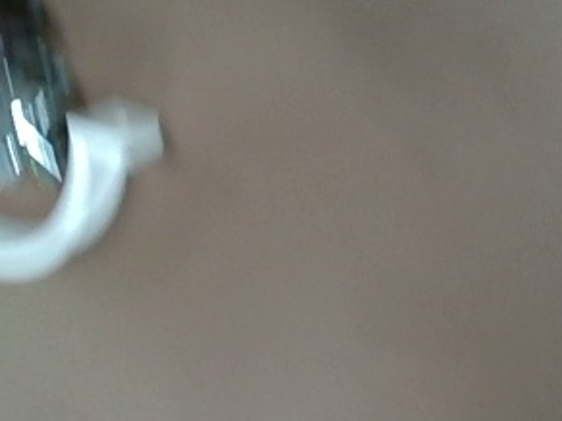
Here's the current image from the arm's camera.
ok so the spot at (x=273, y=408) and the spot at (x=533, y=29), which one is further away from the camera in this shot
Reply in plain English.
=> Ranking the spot at (x=273, y=408) and the spot at (x=533, y=29) by depth, the farther comes out as the spot at (x=273, y=408).
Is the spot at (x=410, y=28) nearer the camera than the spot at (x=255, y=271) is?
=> yep
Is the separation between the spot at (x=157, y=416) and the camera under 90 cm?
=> yep
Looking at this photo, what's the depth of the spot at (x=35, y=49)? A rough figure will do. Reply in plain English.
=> Seen from the camera, the spot at (x=35, y=49) lies at a depth of 30 cm.
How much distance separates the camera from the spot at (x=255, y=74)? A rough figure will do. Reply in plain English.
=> The estimated depth of the spot at (x=255, y=74) from the camera is 27 cm.
